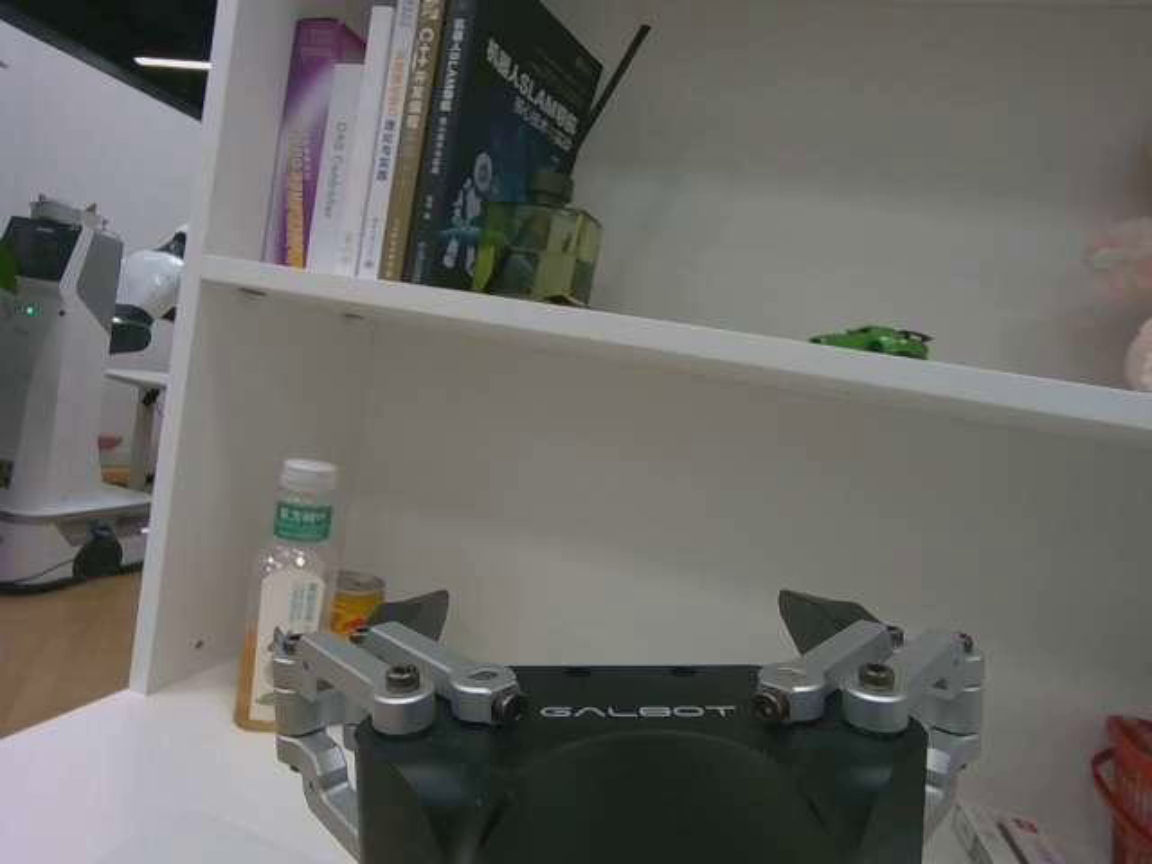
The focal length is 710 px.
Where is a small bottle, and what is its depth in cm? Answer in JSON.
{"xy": [290, 593], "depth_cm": 51.7}
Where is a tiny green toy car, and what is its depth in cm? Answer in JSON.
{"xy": [886, 341], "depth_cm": 43.7}
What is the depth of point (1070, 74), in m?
0.564
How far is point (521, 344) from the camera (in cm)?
67.8
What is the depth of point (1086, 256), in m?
0.492
